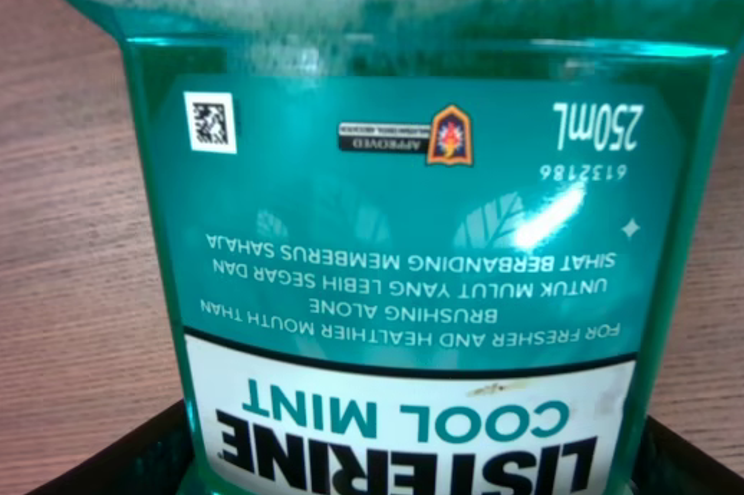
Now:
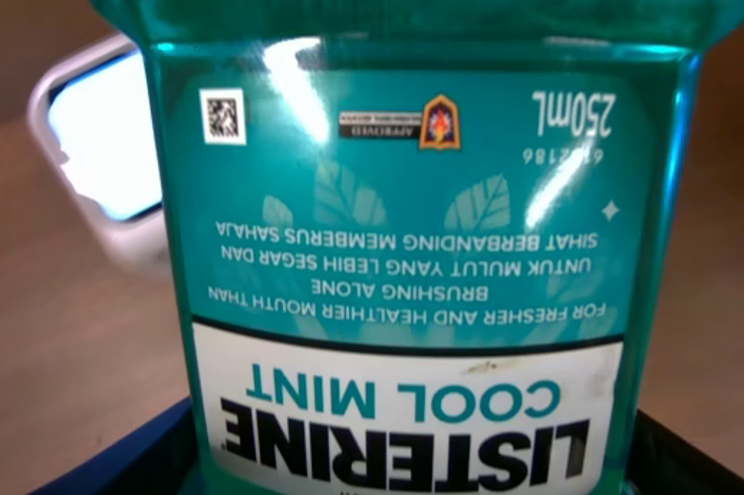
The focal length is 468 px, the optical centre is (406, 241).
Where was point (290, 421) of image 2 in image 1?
moved
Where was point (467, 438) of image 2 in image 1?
moved
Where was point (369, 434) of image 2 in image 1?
moved
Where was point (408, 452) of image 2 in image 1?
moved
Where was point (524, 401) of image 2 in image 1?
moved
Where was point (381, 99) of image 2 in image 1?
moved
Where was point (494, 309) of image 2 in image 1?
moved
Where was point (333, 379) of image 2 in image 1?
moved
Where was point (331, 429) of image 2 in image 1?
moved
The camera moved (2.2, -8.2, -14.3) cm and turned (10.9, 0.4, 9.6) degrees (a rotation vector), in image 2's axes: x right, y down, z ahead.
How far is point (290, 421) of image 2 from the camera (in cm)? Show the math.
Match in image 1: it moved, so can't triangulate
Estimated depth ≈ 6.3 cm
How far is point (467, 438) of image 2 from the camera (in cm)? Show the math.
Match in image 1: it moved, so can't triangulate
Estimated depth ≈ 6.1 cm
